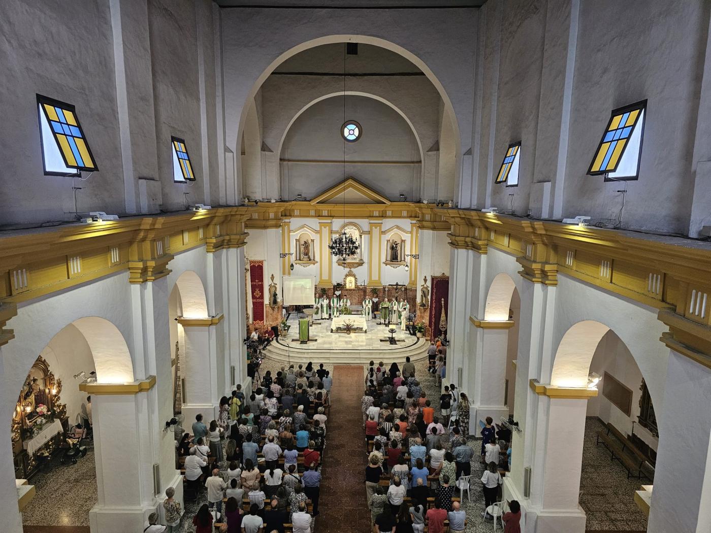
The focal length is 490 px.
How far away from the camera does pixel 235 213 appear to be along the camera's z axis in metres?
14.4

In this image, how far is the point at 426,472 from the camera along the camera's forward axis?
957 centimetres

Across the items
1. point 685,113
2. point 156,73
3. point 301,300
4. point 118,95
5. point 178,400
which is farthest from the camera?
point 301,300

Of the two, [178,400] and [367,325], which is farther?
[367,325]

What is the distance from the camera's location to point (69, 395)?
12.7 m

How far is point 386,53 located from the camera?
2162cm

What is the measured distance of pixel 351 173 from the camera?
1036 inches

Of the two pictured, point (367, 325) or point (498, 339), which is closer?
point (498, 339)

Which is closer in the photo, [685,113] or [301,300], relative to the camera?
[685,113]

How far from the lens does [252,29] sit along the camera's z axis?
13.9 m

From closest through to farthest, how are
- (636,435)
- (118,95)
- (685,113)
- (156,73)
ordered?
(685,113), (118,95), (156,73), (636,435)

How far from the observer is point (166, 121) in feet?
34.7

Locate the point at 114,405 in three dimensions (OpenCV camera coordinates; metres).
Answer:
(-4.25, 2.45, 8.66)

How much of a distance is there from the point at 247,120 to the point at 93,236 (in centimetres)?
1583

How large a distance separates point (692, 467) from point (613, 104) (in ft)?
16.2

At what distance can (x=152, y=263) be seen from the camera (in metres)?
8.73

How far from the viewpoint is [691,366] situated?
16.1 ft

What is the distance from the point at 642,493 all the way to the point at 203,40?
13.2 m

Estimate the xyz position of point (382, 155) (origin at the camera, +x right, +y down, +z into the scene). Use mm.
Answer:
(1413, -5909, 26078)

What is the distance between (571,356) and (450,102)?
28.2 feet

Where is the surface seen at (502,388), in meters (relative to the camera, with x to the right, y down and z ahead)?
(4.15, 3.46, 13.95)

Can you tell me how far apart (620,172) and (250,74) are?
1071 centimetres

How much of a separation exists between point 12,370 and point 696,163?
8.08 metres
